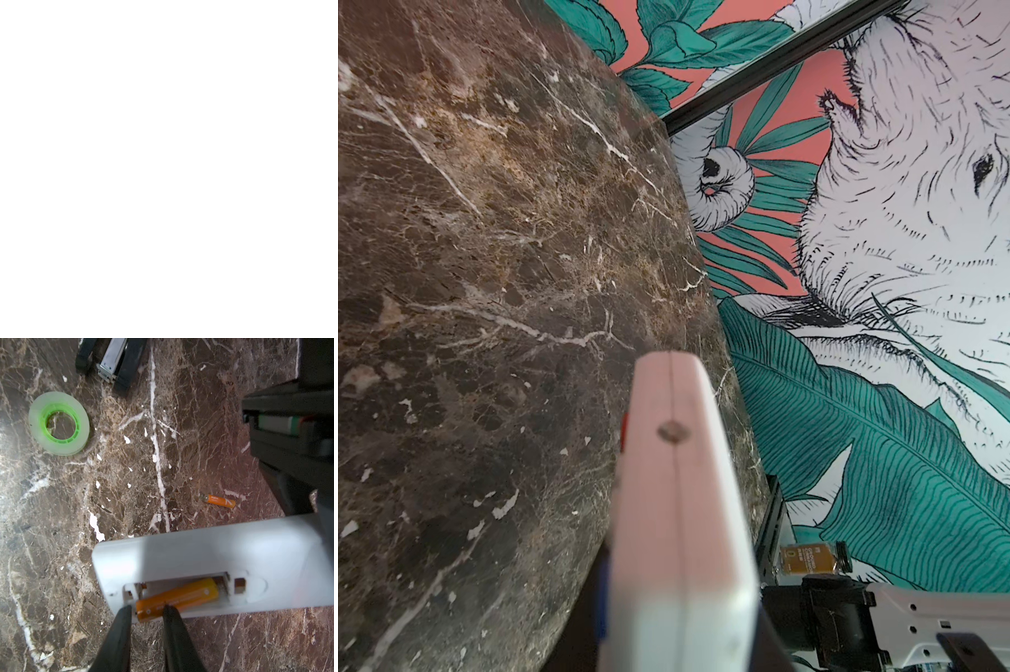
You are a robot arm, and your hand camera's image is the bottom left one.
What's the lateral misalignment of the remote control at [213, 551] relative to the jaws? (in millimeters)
The lateral offset of the remote control at [213, 551] from the gripper fingertips is 31 mm to the right.
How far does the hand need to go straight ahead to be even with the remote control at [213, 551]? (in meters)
The approach-axis offset between the TCP and the remote control at [213, 551] is 0.006 m.
